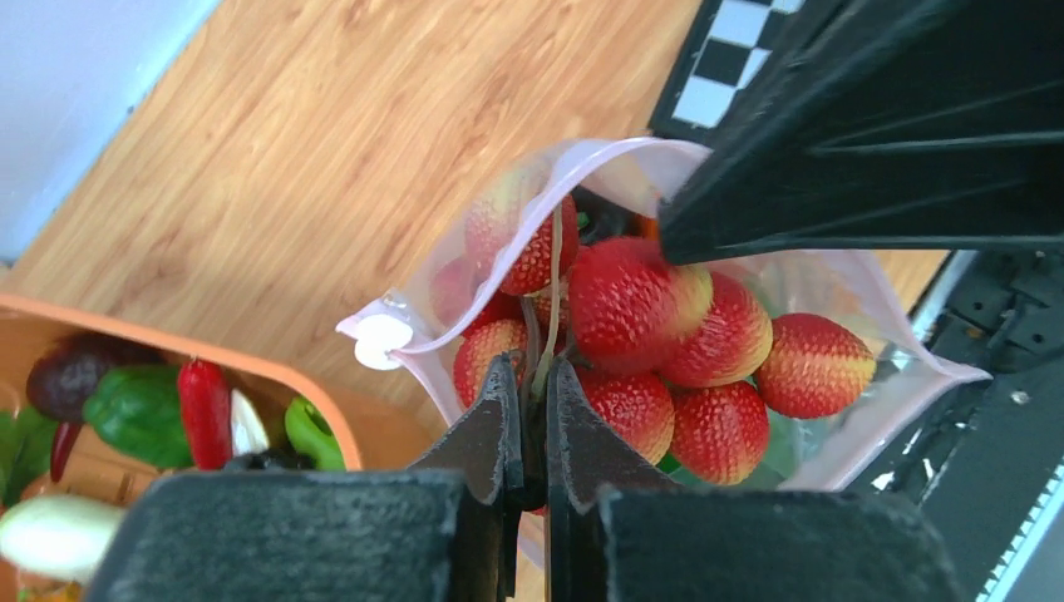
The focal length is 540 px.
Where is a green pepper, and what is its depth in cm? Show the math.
Location: (131, 410)
Edge pixels: (127, 366), (141, 459)
Size in the image = sqrt((141 - 127)^2 + (459 - 366)^2) = 94 px
Physical size: about 6.8 cm
Distance = focal length * physical size / size in the image = 540 * 6.8 / 94 = 39.1 cm
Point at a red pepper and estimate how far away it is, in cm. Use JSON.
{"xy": [205, 391], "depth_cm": 36.8}
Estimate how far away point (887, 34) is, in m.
0.084
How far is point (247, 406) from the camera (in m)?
0.380
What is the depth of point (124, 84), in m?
0.557
